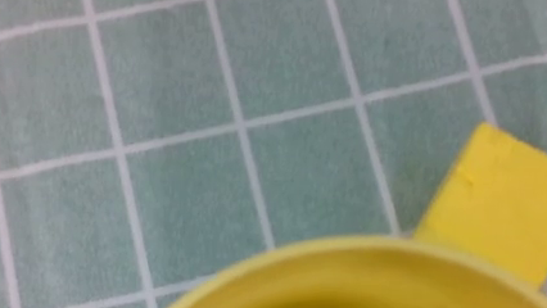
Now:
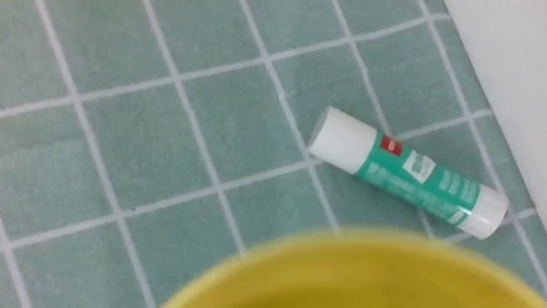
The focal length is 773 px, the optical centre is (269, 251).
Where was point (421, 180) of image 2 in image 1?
out of view
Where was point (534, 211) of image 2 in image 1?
out of view
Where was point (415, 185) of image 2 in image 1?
out of view
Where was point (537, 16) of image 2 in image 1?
out of view
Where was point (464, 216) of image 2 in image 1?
out of view
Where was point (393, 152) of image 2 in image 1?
out of view
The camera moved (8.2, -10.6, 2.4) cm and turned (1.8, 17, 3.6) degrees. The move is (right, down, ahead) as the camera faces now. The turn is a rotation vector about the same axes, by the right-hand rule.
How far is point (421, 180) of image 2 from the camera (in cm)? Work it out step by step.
Match in image 1: out of view, so can't triangulate
Estimated depth ~ 36.9 cm
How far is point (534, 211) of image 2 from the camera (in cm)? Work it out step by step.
Match in image 1: out of view, so can't triangulate
Estimated depth ~ 41.3 cm
